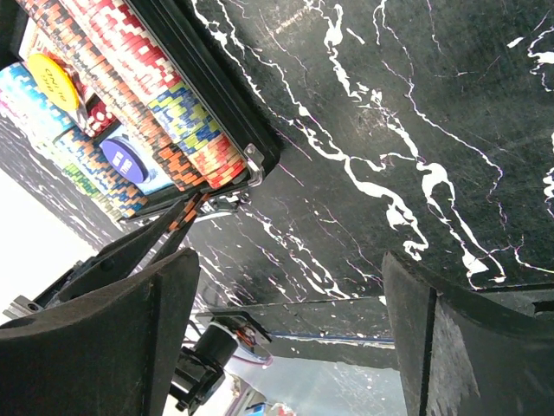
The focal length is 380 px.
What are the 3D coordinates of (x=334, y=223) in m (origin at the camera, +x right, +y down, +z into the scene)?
(0.047, 0.012, 0.303)

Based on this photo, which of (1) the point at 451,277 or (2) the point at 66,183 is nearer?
(1) the point at 451,277

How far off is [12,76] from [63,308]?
350 millimetres

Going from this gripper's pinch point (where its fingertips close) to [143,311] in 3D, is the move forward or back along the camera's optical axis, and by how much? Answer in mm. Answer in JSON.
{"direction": "back", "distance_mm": 47}

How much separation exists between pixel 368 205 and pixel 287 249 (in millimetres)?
125

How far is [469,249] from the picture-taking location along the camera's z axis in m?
0.24

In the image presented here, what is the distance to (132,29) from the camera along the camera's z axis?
0.742 ft

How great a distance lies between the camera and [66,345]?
0.07m

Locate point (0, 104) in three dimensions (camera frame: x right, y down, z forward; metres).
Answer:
(-0.275, -0.103, 0.396)

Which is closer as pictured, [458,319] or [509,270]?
[458,319]

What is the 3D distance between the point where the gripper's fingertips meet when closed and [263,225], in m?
0.22

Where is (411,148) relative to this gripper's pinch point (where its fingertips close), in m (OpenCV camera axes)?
(0.075, -0.054, 0.066)

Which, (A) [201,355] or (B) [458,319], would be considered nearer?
(B) [458,319]

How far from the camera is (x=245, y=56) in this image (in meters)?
0.24

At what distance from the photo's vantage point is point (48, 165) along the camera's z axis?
59.5 cm

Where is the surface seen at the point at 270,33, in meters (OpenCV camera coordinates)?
(-0.003, -0.101, 0.218)

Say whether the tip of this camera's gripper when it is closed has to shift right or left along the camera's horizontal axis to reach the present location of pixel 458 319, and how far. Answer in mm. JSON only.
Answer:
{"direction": "right", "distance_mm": 33}

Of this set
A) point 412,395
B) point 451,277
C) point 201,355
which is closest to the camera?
point 412,395

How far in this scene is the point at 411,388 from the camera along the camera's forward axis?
0.11 meters

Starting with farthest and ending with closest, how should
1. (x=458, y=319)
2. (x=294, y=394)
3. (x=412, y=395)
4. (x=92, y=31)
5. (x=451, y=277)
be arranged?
(x=294, y=394) → (x=451, y=277) → (x=92, y=31) → (x=412, y=395) → (x=458, y=319)

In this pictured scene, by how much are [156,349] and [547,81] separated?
185mm

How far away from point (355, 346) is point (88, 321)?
409mm

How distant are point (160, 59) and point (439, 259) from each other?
0.751 ft

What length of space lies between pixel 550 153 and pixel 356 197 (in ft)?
0.41

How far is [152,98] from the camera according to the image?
0.797 feet

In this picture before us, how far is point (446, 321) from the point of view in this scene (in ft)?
0.26

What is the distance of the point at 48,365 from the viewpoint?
6.5cm
